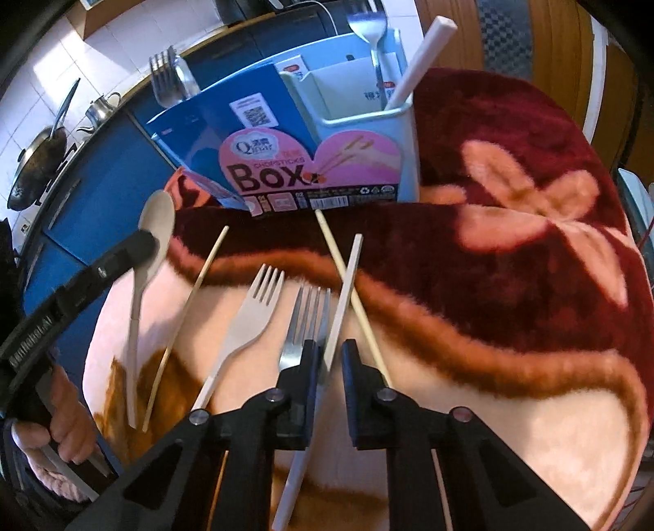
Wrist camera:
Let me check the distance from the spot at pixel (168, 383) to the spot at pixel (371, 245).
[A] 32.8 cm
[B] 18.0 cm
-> B
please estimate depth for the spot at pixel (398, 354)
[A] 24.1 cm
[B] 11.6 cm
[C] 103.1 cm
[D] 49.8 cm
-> B
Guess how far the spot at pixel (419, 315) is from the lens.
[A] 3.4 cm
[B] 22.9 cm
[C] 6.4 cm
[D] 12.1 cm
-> D
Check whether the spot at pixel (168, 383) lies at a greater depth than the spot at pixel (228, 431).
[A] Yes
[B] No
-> A
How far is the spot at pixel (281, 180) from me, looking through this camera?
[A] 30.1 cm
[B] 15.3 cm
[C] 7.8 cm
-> B
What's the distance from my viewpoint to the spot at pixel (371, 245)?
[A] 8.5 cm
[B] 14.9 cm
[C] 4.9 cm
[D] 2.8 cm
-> B
